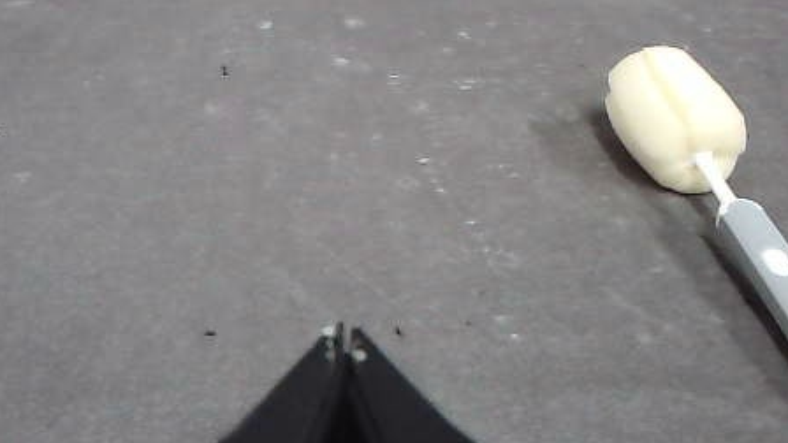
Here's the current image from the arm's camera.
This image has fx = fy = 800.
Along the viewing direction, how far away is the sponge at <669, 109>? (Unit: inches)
15.2 in.

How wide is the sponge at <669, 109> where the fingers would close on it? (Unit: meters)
0.052 m.

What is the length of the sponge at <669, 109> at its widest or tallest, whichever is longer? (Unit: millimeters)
80 mm.

